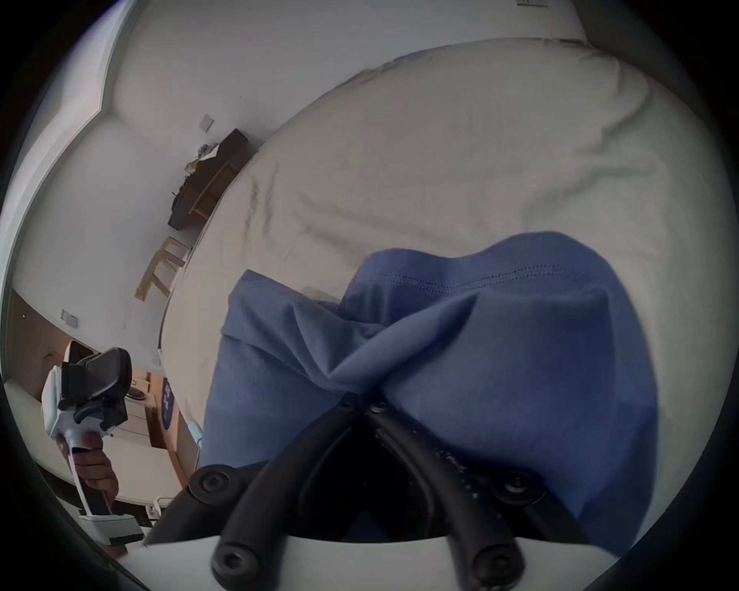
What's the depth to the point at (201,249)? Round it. 57 cm
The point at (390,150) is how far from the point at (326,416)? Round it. 24 cm
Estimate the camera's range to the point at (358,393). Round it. 10 cm
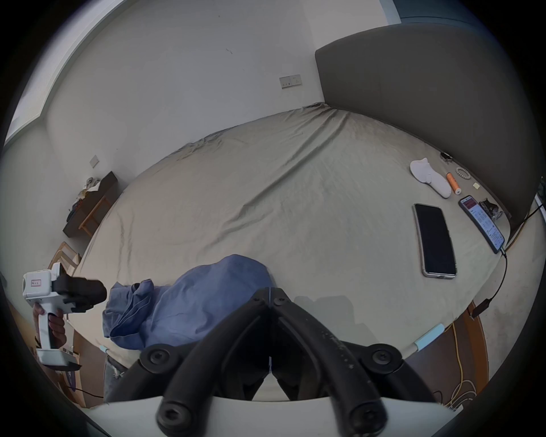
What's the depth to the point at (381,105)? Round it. 53 cm
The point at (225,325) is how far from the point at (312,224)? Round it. 25 cm
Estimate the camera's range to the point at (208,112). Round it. 108 cm
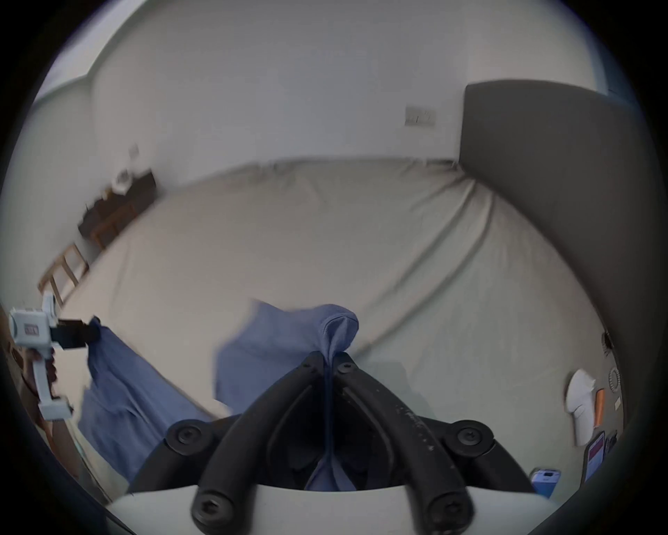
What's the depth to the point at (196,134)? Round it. 92 cm
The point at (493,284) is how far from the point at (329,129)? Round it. 107 cm
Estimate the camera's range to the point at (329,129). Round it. 92 cm
